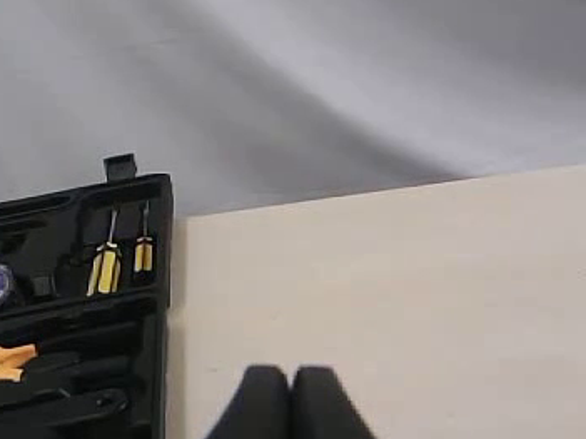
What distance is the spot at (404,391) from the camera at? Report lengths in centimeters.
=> 45.8 cm.
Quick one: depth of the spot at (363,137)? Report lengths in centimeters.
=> 88.5 cm.
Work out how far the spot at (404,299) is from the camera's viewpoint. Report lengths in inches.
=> 21.3 in.
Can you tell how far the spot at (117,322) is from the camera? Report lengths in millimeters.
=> 524 mm.
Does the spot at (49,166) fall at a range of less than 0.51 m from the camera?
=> No.
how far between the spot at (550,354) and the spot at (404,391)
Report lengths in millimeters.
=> 85 mm.
